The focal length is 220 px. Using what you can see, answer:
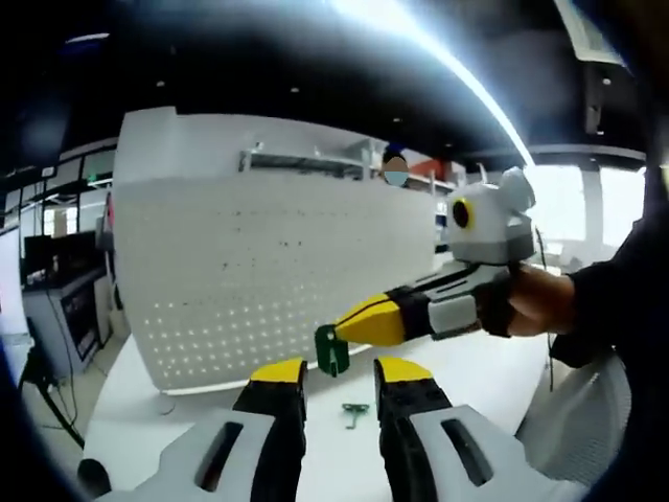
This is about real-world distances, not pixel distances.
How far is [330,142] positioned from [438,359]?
3.245 meters

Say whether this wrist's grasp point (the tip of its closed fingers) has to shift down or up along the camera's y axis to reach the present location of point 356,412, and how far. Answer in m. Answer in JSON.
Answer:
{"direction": "down", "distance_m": 0.199}

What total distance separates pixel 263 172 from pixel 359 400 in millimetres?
2696

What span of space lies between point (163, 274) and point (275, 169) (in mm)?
2626

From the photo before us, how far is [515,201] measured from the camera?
126 millimetres

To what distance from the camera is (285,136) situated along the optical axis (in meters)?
2.661

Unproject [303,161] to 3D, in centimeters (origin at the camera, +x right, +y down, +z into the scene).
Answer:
(-41.0, -111.9, 246.8)

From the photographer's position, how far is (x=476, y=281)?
5.13 inches

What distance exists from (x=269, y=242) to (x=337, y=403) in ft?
0.957

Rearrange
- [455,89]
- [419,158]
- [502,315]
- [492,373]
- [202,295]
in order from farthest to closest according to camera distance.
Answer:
[419,158] > [455,89] > [492,373] > [202,295] > [502,315]

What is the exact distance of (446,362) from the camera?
395mm

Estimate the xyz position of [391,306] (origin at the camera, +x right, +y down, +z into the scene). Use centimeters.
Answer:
(3.5, 3.4, 14.0)

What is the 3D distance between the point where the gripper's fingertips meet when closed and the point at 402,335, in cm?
4.6

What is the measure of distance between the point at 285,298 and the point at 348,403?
0.212m

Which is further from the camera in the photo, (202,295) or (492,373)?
(492,373)

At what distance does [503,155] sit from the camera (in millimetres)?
3805

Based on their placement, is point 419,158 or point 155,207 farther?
point 419,158

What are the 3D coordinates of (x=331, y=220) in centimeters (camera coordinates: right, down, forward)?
(-1.1, -6.4, 40.4)

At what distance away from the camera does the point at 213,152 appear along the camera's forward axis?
220.9 centimetres

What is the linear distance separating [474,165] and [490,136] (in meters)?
1.427

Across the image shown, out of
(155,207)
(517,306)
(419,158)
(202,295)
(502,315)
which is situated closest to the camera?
(517,306)

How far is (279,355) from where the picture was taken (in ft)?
1.232

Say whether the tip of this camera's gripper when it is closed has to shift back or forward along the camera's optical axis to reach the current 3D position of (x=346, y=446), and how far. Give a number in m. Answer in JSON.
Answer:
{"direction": "forward", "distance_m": 0.095}

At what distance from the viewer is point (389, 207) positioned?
479 millimetres

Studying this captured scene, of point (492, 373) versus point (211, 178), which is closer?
point (211, 178)

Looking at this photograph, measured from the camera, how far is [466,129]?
2953 millimetres

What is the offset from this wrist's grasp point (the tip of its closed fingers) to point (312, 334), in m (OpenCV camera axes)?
(-0.048, 0.102, 0.284)
